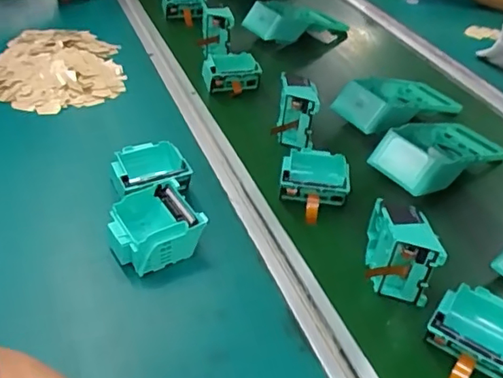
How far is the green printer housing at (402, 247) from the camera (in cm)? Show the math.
Edges: (415, 207), (387, 296)
Physical size: about 8.6 cm
Size in pixels = sqrt((415 - 387)^2 + (296 - 207)^2) = 93 px
Focal length: about 520 px
Depth = focal length * physical size / size in pixels = 520 * 8.6 / 93 = 48.1 cm
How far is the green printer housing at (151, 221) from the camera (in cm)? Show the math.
Edges: (111, 250), (203, 212)
Physical size: about 9.5 cm
Size in pixels = sqrt((203 - 111)^2 + (250 - 212)^2) = 100 px
Depth = focal length * physical size / size in pixels = 520 * 9.5 / 100 = 49.4 cm
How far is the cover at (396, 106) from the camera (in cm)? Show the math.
Edges: (332, 110), (448, 97)
Physical size: about 16.0 cm
Size in pixels = sqrt((448 - 332)^2 + (110 - 97)^2) = 117 px
Depth = focal length * physical size / size in pixels = 520 * 16.0 / 117 = 71.1 cm
